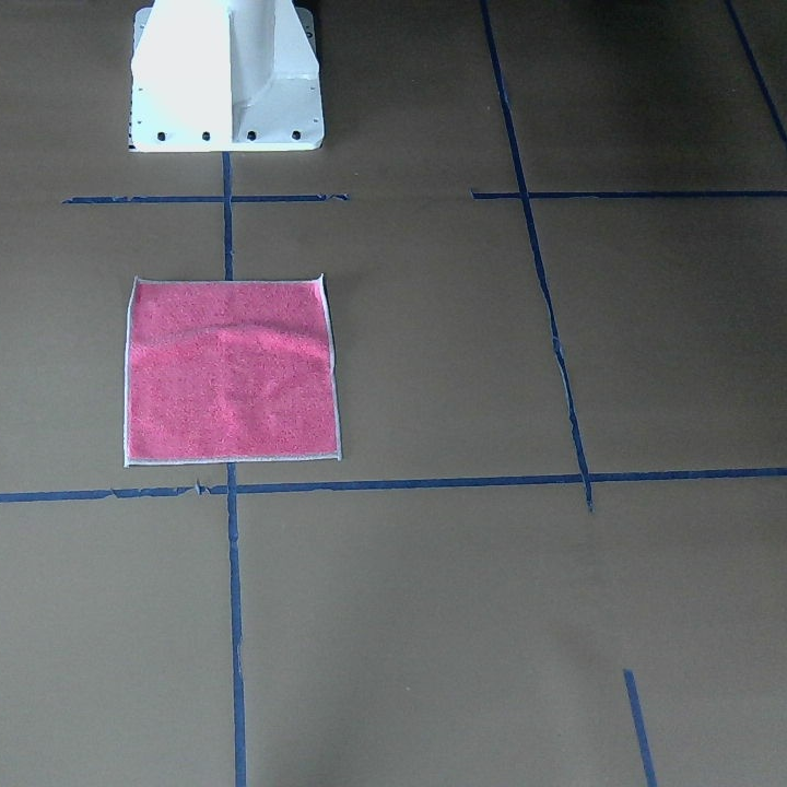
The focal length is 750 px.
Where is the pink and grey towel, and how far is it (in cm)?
(216, 371), 88.8 cm
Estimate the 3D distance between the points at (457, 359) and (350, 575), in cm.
29.8
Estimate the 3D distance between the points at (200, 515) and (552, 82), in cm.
82.4
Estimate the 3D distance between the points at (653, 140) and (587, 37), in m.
0.206
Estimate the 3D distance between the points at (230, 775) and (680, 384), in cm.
68.3
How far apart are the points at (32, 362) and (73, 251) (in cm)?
16.1
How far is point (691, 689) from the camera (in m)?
0.767
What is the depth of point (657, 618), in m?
0.795
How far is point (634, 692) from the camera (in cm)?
76.2
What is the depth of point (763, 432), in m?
0.891
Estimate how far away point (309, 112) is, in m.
1.049
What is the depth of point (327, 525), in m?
0.823
